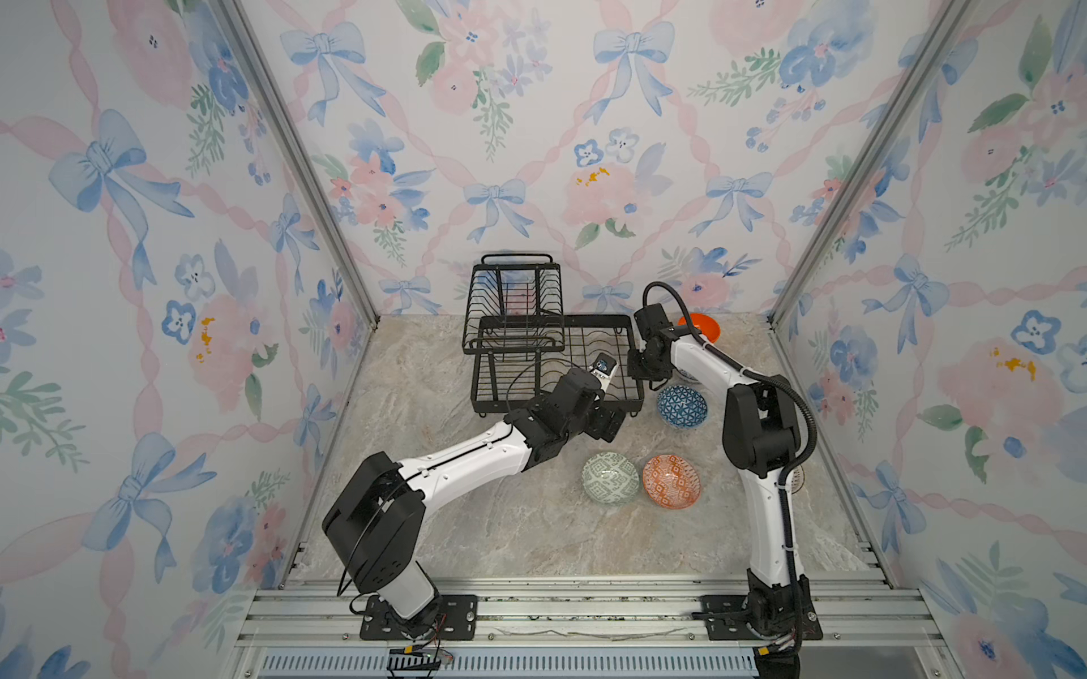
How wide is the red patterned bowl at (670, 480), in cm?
12.1
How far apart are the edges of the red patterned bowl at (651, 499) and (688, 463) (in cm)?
10.8
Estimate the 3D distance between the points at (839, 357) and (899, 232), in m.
0.299
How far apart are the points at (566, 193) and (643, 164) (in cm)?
17.9
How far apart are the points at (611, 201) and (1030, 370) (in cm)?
76.8
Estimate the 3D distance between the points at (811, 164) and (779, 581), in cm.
83.6
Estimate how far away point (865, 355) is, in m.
0.922
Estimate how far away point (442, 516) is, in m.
0.875
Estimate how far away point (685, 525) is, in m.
0.864
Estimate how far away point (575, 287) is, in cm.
118.3
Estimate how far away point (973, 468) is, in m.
0.676
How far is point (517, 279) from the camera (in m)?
1.164
